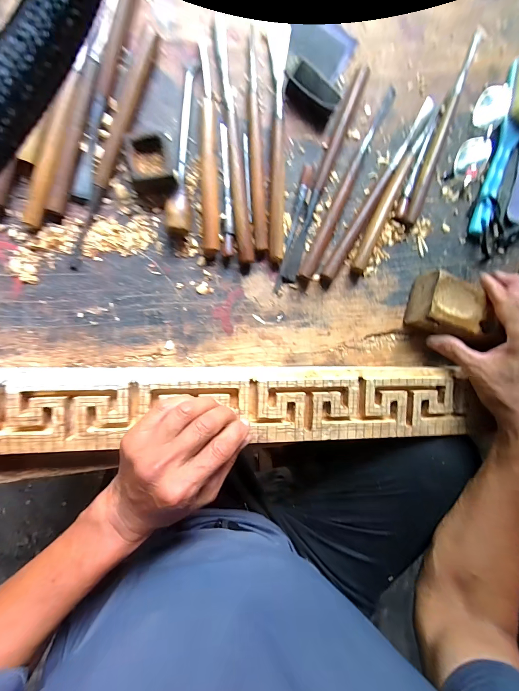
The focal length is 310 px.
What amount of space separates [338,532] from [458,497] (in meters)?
0.163

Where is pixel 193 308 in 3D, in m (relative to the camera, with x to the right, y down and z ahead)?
(-0.075, -0.042, 0.358)

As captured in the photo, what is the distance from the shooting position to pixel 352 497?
42.9cm

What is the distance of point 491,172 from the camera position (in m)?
0.406

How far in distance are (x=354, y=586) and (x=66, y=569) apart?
35.9 cm

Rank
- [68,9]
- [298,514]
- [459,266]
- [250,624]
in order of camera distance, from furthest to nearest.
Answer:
[298,514]
[459,266]
[68,9]
[250,624]

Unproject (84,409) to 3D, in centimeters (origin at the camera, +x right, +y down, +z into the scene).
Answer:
(-17.7, 6.5, 31.6)

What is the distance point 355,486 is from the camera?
0.429 metres

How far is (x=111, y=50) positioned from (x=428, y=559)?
674mm

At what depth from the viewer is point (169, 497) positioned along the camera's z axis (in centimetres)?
24.6

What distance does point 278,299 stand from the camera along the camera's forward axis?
0.373 meters

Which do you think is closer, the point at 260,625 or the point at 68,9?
the point at 260,625

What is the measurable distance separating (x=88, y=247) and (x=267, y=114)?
0.254 metres

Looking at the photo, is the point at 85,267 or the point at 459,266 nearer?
the point at 85,267

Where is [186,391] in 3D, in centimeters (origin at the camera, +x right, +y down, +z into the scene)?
(-7.8, 4.9, 33.5)

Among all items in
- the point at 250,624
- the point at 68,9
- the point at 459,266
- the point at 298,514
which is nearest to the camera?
the point at 250,624

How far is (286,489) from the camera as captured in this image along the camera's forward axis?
0.591m

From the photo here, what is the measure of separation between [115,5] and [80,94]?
10.2 centimetres

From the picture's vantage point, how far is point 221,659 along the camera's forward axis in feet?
0.725

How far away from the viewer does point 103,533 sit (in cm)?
28.7

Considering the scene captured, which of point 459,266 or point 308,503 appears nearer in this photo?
point 459,266

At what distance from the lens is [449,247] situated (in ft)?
1.344

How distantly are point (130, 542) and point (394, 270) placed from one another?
16.41 inches
